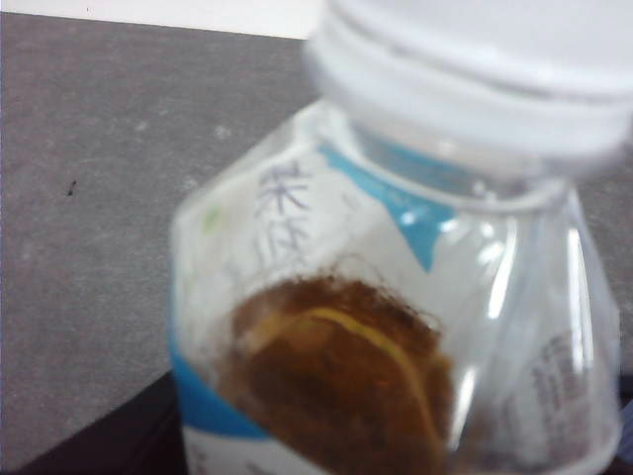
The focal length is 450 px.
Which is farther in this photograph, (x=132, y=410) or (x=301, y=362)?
(x=301, y=362)

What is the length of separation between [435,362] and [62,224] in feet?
0.900

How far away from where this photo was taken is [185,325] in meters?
0.250

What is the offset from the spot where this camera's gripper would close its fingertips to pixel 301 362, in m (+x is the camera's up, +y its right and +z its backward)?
(-0.027, -0.011, -0.081)

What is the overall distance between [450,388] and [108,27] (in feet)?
1.824

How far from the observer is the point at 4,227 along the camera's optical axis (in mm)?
284

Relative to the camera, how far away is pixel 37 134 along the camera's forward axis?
35.3 cm

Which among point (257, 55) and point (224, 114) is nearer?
point (224, 114)

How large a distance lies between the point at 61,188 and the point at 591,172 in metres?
0.440

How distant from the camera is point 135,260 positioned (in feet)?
0.911

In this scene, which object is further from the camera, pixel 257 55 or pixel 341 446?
pixel 257 55

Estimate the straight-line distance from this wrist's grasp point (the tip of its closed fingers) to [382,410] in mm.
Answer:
70

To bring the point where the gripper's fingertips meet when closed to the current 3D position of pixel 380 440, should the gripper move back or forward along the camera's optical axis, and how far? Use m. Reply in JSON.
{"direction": "forward", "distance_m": 0.037}

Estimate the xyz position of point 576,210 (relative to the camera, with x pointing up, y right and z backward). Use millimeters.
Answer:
(23, 206, -369)

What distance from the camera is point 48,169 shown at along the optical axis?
0.326 m

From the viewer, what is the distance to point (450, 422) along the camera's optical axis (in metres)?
0.092

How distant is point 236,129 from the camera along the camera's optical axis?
39.2 centimetres

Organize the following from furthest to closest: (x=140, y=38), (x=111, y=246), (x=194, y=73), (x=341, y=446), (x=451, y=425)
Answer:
1. (x=140, y=38)
2. (x=194, y=73)
3. (x=111, y=246)
4. (x=341, y=446)
5. (x=451, y=425)

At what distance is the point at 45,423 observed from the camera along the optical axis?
0.677 feet

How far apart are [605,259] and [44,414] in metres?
0.365

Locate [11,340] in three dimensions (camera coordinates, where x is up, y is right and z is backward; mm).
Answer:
(-53, -161, -232)

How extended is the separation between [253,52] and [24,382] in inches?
15.75

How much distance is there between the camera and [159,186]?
1.077 feet

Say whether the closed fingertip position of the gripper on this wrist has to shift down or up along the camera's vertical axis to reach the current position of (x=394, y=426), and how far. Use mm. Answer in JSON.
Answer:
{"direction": "down", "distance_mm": 41}

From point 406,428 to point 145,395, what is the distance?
0.371 ft

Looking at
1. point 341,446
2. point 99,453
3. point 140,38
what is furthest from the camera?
point 140,38

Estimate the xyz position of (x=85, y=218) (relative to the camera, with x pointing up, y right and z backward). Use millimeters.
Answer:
(13, -157, -297)
